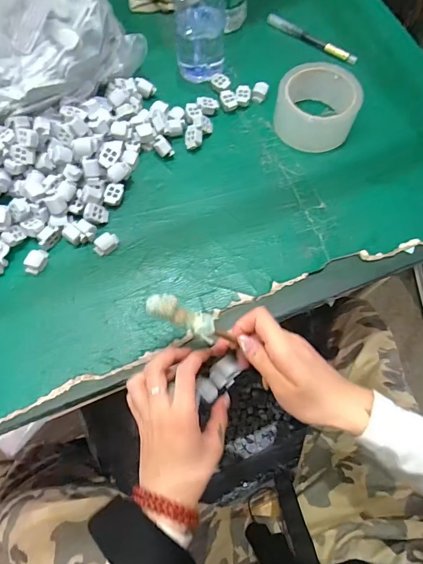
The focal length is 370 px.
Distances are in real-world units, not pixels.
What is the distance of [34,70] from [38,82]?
0.046 ft

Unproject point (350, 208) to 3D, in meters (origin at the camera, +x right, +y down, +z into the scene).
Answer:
(0.162, -0.086, 0.436)

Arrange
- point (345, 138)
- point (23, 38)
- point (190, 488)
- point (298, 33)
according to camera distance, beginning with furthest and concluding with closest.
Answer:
1. point (298, 33)
2. point (345, 138)
3. point (23, 38)
4. point (190, 488)

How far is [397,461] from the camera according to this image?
12.10 inches

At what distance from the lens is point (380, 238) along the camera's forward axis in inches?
16.46

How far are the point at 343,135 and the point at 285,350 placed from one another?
29.8cm

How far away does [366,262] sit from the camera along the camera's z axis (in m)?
0.414

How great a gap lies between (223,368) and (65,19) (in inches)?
16.54

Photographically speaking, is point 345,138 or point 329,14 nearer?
point 345,138

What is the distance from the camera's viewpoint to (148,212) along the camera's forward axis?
0.433 m

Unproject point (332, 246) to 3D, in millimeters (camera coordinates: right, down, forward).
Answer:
(135, -40, 418)

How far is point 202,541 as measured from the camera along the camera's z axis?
493 mm

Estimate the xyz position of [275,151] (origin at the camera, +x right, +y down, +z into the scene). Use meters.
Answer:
(0.079, -0.162, 0.465)

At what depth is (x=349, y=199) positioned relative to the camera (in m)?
0.444

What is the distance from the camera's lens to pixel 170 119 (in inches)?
18.21

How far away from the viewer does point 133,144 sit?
0.453m

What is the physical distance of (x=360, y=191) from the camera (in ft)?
1.481

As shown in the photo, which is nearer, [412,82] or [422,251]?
[422,251]

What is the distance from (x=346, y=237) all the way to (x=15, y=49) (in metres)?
0.403

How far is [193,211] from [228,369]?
183 millimetres

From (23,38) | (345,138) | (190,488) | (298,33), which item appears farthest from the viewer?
(298,33)

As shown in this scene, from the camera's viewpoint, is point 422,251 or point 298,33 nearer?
point 422,251

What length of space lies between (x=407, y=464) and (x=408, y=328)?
1.090 metres
